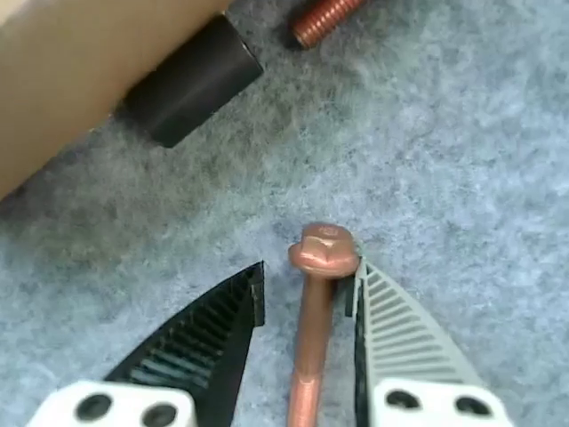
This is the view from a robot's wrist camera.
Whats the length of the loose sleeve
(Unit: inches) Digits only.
1.3

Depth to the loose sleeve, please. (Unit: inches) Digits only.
3.9

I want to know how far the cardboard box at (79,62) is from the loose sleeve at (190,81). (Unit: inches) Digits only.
1.1

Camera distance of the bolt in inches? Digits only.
4.9

